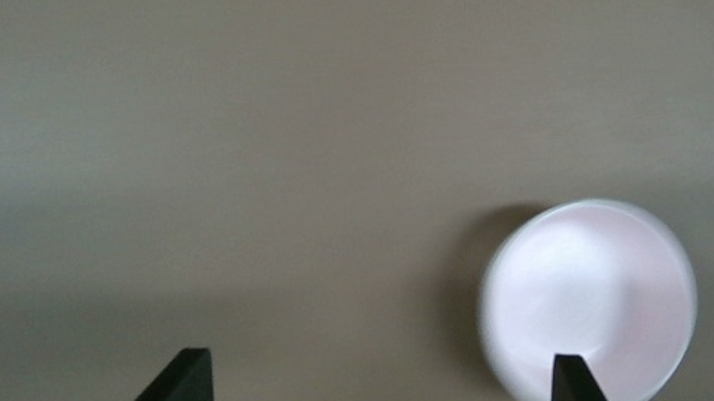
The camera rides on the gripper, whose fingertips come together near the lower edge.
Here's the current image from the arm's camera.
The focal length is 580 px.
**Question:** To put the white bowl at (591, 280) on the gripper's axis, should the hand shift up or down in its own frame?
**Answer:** down

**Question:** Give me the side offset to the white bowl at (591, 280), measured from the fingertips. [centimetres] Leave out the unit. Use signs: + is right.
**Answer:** 11.6

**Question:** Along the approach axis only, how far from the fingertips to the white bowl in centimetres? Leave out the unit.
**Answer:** 19.0

